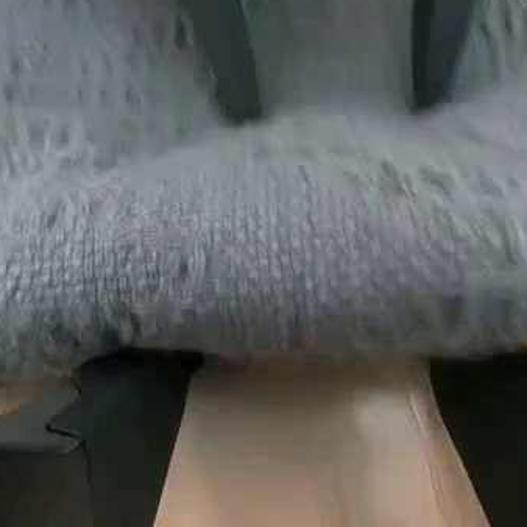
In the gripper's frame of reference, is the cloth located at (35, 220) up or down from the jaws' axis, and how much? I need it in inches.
1.0 in up
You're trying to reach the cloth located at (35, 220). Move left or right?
left
